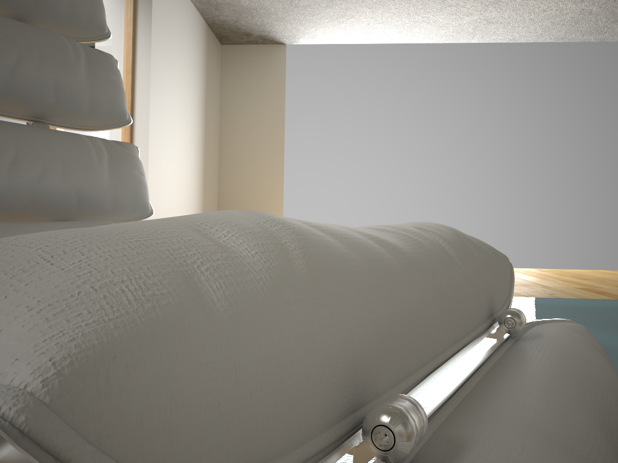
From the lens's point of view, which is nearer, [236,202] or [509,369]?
[509,369]

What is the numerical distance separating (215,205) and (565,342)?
5.61 meters

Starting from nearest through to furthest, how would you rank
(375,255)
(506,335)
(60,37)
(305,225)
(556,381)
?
1. (305,225)
2. (375,255)
3. (556,381)
4. (506,335)
5. (60,37)

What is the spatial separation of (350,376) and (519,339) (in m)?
0.29

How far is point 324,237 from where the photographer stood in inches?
9.6

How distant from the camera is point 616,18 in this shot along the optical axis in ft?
16.8

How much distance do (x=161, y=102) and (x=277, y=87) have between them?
2071mm

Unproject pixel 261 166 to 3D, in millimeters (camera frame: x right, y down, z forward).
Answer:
(-530, -546, 5983)

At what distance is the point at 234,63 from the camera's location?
238 inches

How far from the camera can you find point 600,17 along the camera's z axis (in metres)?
5.09

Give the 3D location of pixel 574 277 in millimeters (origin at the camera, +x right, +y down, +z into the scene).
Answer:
(2319, 543, 4665)

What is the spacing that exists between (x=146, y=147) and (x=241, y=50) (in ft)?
8.37

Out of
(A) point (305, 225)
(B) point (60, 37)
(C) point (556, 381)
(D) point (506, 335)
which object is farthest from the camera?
(B) point (60, 37)

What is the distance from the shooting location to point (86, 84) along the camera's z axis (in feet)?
2.54

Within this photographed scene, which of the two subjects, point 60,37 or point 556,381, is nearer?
point 556,381

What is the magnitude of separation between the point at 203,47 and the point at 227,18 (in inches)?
14.6

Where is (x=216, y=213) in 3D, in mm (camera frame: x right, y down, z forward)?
(-39, -1, 227)

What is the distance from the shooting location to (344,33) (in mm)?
5632

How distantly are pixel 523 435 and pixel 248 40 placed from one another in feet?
19.8

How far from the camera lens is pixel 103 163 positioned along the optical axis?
0.74 m

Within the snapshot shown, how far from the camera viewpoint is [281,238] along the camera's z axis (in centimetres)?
21

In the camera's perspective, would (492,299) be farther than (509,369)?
Yes

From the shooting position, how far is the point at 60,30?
845 mm
